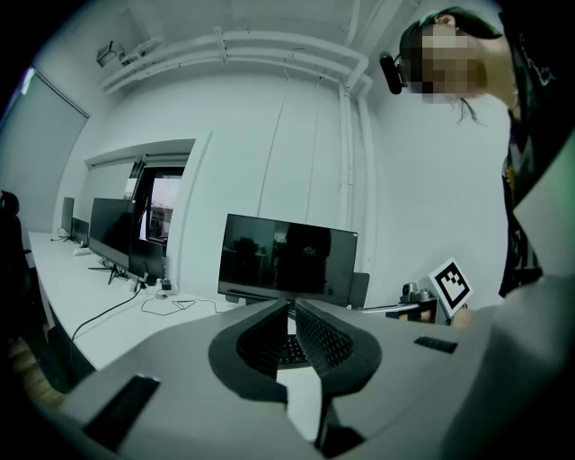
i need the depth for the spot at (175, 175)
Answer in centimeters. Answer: 103.3 centimeters.
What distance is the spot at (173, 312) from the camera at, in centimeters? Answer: 44.1 centimeters.
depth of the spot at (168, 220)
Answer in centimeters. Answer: 105.3 centimeters.
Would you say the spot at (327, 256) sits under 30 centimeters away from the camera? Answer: No.
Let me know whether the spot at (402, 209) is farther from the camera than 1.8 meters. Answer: No.
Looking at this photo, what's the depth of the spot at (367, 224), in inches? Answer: 33.6 inches.
